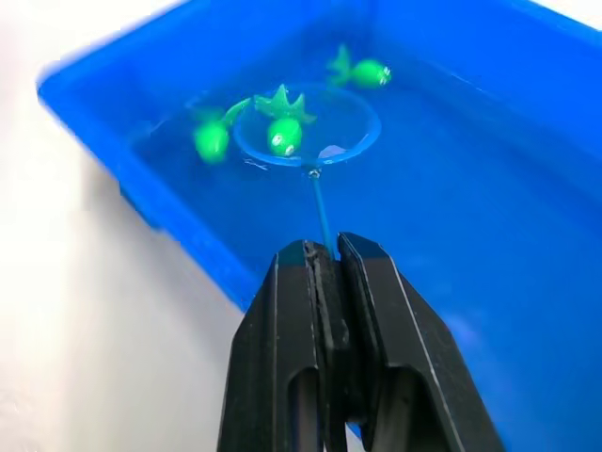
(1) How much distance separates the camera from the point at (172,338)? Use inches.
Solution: Close to 6.5 inches.
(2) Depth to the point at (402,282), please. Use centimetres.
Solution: Looks like 6.9 centimetres.
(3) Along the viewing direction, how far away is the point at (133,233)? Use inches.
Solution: It's 7.5 inches away.
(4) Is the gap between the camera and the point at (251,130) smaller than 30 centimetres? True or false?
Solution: True.
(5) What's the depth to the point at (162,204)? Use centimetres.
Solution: The point at (162,204) sits about 12.9 centimetres away.
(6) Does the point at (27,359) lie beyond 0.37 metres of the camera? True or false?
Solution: False.
